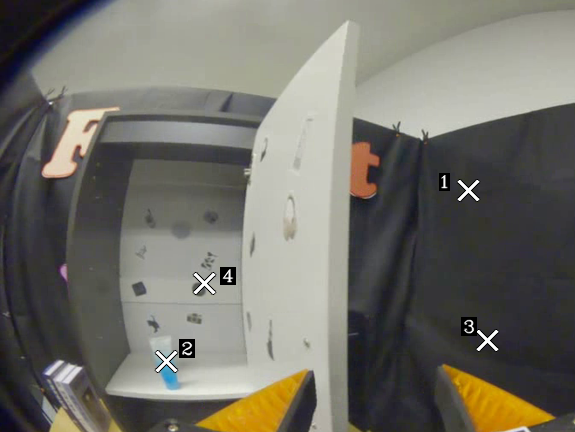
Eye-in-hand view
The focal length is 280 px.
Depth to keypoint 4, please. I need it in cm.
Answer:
75.8
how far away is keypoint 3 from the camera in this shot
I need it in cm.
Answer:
71.2
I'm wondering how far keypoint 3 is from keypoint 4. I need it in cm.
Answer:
98.5
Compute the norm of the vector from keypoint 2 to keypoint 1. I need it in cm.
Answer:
121.9
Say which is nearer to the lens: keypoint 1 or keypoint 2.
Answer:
keypoint 2
